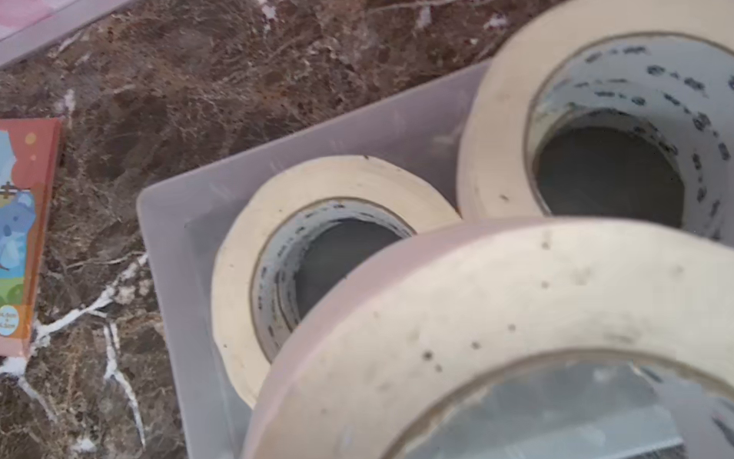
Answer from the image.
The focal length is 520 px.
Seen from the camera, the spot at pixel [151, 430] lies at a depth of 0.291m.
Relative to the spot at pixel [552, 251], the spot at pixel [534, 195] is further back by 0.105m.
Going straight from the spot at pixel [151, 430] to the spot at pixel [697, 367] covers 0.284m.
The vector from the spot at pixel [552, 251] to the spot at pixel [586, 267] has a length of 0.006m.
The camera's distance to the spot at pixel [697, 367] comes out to 0.086m.
